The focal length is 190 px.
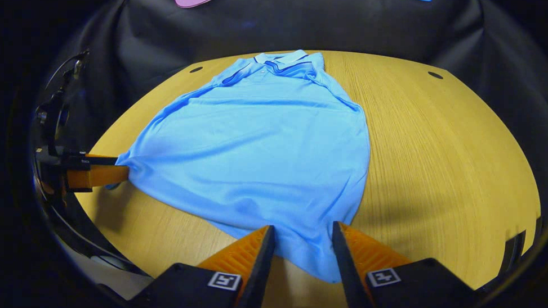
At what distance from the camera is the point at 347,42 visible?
1.554ft

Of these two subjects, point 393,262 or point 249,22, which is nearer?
point 393,262

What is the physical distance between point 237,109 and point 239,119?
0.032 metres

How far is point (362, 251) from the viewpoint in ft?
0.282

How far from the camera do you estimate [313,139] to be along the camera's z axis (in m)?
0.209

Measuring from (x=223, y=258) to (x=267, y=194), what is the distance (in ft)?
0.281

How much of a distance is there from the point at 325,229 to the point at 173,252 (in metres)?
0.155

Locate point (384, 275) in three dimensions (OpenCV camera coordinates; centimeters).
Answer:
(4.8, 6.6, 5.4)

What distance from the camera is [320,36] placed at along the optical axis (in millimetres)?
482

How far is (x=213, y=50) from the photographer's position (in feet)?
1.978

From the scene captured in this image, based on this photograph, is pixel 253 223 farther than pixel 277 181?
No

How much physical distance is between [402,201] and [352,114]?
15.1 cm

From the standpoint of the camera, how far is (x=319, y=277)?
10.6 cm

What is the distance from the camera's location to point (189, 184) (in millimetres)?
193

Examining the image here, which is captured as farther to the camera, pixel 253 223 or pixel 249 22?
pixel 249 22

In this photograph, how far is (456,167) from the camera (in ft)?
0.438

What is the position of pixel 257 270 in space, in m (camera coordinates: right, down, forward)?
(-0.012, 0.072, 0.079)
